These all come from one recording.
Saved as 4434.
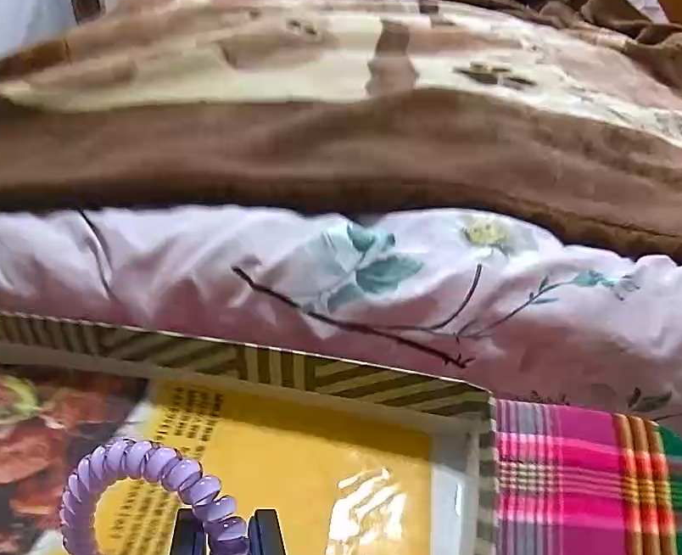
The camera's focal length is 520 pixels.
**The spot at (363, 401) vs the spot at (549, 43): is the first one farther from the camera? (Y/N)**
N.

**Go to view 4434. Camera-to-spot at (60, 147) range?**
0.543 m.

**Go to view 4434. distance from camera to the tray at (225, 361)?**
0.216 m.

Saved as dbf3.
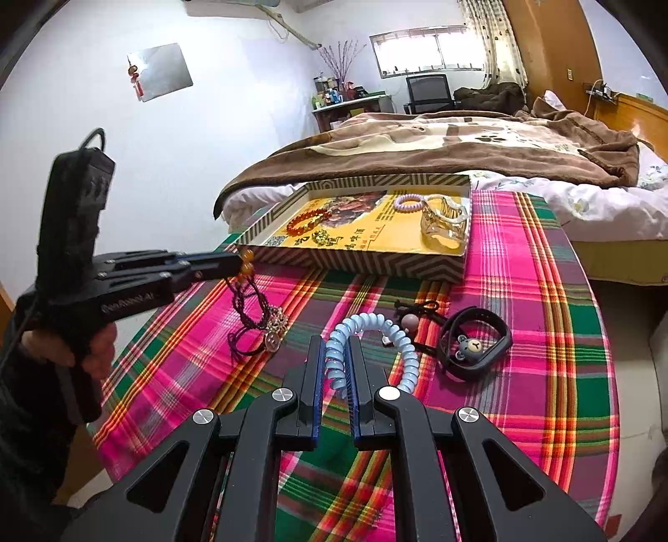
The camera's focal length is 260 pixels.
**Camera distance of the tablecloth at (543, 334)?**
0.159 m.

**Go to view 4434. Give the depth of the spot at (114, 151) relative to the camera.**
0.525 m.

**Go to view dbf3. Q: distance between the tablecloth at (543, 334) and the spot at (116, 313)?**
0.299 m.

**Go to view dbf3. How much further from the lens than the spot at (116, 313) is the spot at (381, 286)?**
0.166 m.

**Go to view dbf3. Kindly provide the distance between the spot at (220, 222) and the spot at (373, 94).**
2.005 m.

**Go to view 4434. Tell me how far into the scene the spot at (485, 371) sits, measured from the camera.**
0.387 m.

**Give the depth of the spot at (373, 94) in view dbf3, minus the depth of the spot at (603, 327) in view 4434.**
1.759 m.

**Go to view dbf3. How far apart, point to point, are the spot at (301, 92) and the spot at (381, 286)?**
2.605 m.

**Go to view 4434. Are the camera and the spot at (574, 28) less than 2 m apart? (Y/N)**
Y.

